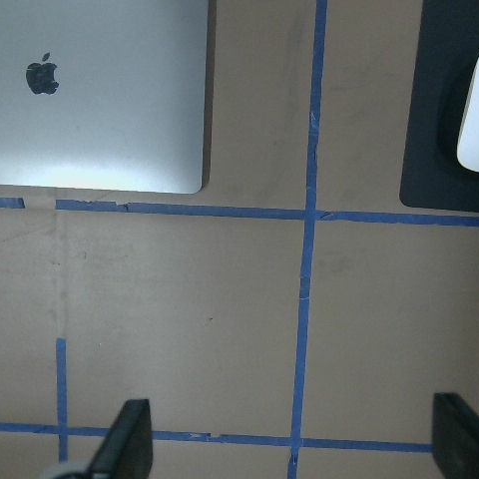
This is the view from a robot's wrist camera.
(1) Say how the jaws should travel, in their own frame, to arrive at the silver-grey notebook at [71, 94]. No need to be exact.
Solution: 0.18 m to the left, then 0.16 m up, then 0.29 m forward.
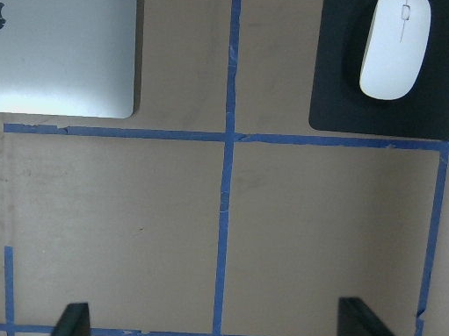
(2) Say how the jaws should travel, in their own frame, to arrive at the silver-grey notebook at [27, 32]. No need to be exact.
Solution: 0.17 m to the left, then 0.16 m up, then 0.29 m forward.
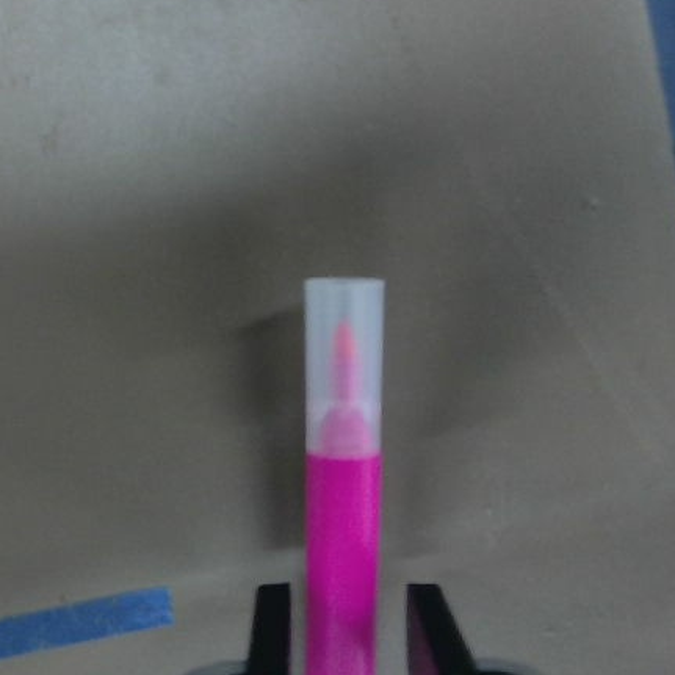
(3) Say how the jaws should travel, in their own frame, to arrive at the magenta pen at [342, 306]. No need to be exact.
Solution: 0.00 m to the left, then 0.07 m up, then 0.00 m back.
